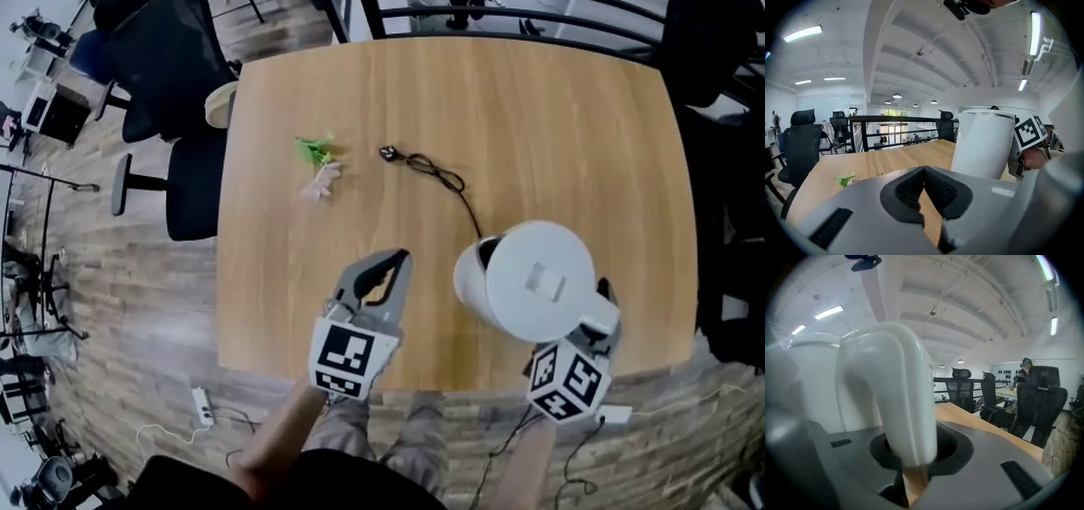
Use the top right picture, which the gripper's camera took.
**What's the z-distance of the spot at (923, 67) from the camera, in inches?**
~123.3in

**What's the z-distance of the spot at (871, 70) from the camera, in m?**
~1.391m

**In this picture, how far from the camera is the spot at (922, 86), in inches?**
~214.3in

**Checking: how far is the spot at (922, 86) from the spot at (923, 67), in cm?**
~232.4cm

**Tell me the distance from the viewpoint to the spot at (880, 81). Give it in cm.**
~429.1cm

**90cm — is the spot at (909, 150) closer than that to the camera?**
yep

